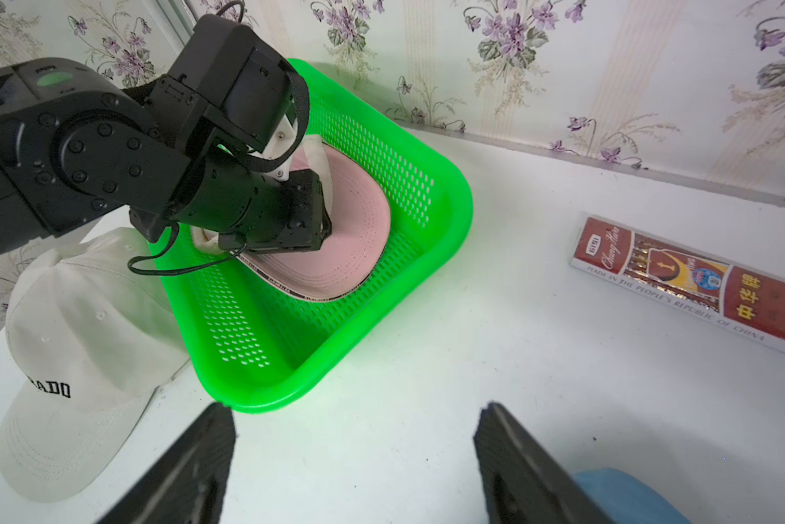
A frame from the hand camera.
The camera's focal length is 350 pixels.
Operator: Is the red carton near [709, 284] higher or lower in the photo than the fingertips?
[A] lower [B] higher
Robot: [B] higher
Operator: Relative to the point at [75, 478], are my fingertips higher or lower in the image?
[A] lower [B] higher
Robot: [B] higher
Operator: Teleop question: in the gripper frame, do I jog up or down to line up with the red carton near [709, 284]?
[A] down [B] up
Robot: [A] down
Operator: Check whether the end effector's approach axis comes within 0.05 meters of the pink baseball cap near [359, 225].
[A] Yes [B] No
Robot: [B] No
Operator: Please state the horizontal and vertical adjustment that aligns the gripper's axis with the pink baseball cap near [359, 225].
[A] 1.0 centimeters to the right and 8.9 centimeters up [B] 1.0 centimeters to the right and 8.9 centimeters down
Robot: [B] 1.0 centimeters to the right and 8.9 centimeters down
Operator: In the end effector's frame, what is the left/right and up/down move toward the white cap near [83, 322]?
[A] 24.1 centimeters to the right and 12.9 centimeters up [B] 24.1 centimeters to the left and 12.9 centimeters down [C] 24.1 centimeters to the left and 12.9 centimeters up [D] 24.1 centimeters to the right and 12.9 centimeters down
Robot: [B] 24.1 centimeters to the left and 12.9 centimeters down
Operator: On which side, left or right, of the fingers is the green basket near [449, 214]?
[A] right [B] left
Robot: [A] right
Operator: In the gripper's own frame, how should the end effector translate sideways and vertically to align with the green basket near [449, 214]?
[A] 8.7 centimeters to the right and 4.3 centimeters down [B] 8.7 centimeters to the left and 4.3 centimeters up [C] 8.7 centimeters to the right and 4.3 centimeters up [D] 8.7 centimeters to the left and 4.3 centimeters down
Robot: [A] 8.7 centimeters to the right and 4.3 centimeters down
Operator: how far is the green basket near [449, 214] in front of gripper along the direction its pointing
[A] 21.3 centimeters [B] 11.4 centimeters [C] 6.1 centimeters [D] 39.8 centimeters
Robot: [A] 21.3 centimeters
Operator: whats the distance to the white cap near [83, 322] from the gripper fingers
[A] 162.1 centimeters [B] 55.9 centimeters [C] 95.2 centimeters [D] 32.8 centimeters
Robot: [D] 32.8 centimeters
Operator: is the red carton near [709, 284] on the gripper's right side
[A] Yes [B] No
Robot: [A] Yes
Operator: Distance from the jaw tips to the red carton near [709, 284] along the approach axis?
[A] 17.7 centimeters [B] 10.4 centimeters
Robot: [A] 17.7 centimeters
